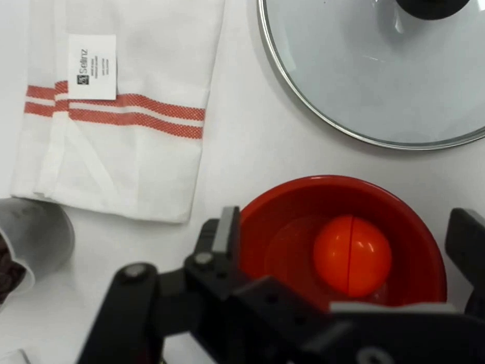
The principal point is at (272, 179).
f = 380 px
Q: Report the vector from the camera to the red ball as three numbers in inches, with axes x forward, y right, z up.
A: 10.6, 2.3, -2.2
